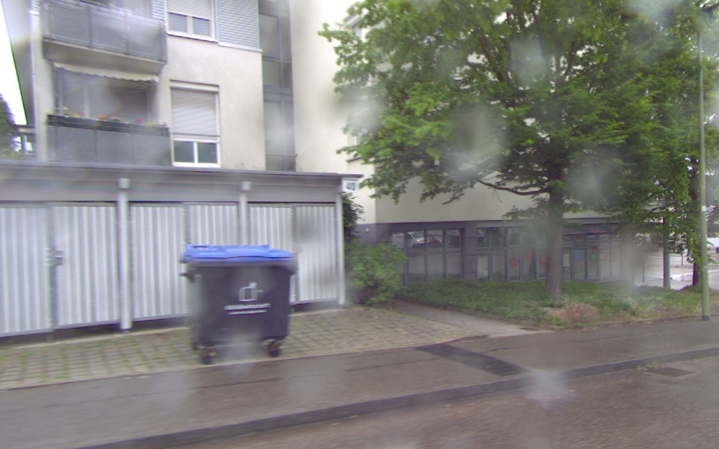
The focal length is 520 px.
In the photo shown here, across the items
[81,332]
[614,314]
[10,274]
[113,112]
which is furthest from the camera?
[113,112]

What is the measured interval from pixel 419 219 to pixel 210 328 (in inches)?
365

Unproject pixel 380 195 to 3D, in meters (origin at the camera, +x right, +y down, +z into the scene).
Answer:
(0.58, -0.73, 13.88)

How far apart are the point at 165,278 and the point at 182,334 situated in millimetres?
985

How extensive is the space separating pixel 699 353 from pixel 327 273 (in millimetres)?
5907

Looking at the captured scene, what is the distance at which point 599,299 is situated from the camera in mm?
10555

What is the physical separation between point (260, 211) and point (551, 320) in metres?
5.23

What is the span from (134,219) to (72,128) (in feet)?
21.4

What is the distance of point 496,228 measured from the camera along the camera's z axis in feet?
54.2

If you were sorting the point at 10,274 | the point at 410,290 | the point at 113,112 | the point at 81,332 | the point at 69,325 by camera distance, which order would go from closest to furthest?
the point at 81,332 < the point at 69,325 < the point at 10,274 < the point at 410,290 < the point at 113,112

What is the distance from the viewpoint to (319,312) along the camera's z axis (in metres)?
8.89

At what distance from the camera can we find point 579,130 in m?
8.55

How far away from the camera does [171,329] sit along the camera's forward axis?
299 inches

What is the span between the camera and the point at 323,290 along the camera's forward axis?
912 cm

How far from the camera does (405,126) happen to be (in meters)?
8.40

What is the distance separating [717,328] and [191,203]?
8986 mm

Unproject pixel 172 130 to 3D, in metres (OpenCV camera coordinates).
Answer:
(-5.38, -2.61, 15.48)

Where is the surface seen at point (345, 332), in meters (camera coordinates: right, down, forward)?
(-0.20, 1.52, 7.59)

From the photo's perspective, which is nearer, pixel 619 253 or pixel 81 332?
pixel 81 332

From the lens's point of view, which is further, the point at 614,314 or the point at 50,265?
the point at 614,314

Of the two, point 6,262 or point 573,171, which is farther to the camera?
point 573,171

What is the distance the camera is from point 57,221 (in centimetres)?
716

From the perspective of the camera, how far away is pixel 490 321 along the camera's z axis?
8.88 m
